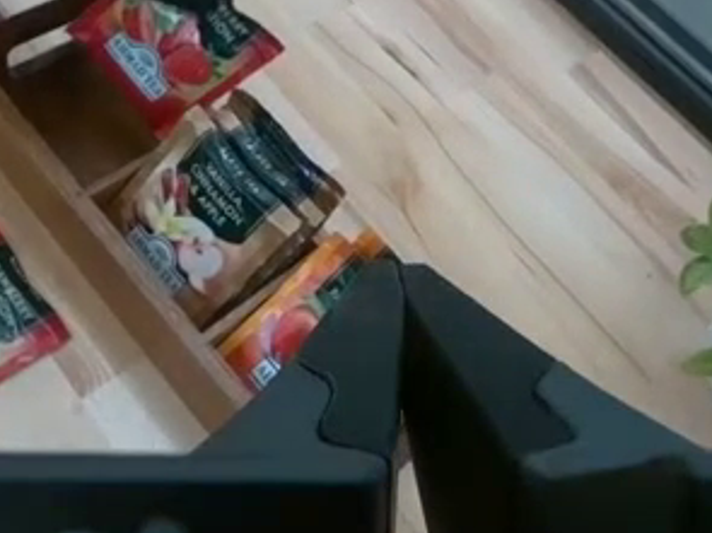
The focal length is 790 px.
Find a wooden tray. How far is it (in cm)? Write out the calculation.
Position in the image: (63, 174)
Opposite edges: (15, 15), (159, 370)
Apparent size = √((159 − 15)² + (370 − 15)²) = 383 px
True size ≈ 16.3 cm
Depth = focal length × true size / apparent size = 790 × 16.3 / 383 = 33.6 cm
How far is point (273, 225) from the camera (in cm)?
31.0
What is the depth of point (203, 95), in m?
0.336
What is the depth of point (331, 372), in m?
0.073
